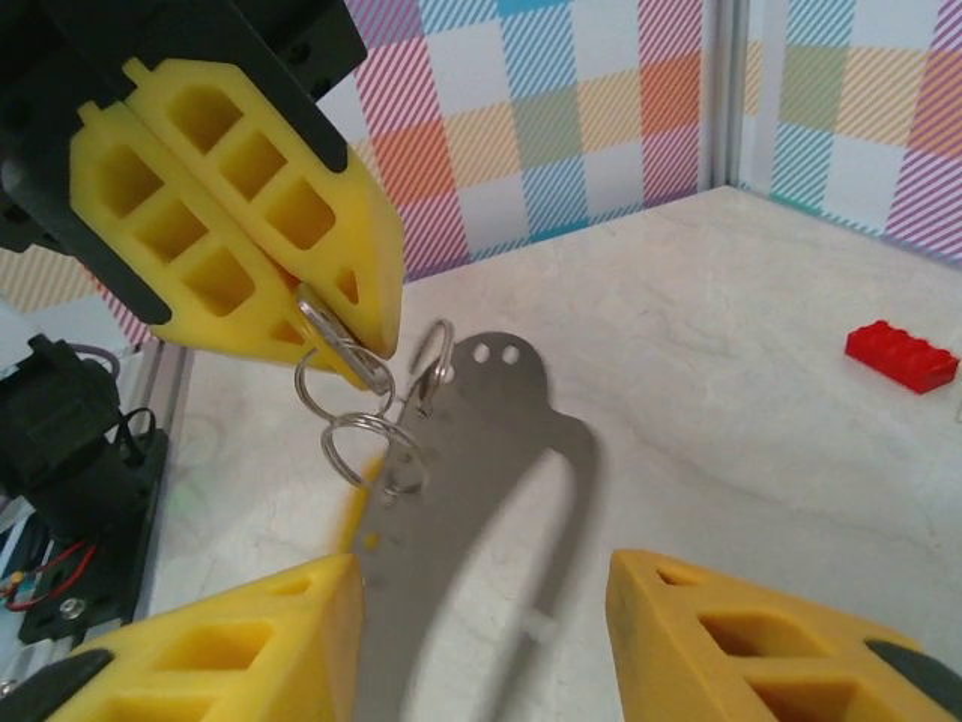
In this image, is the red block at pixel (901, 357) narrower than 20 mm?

No

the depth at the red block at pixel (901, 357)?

42.0 cm

